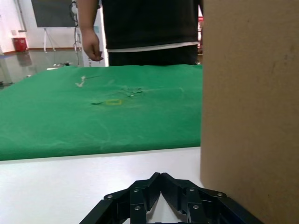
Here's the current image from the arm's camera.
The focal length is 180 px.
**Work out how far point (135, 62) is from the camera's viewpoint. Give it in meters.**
0.665

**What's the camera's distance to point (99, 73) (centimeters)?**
53.8

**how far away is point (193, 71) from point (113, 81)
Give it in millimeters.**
250

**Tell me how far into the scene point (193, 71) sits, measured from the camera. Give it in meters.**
0.561

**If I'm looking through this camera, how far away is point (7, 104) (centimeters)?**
33.5

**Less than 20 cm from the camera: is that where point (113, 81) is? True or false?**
False.

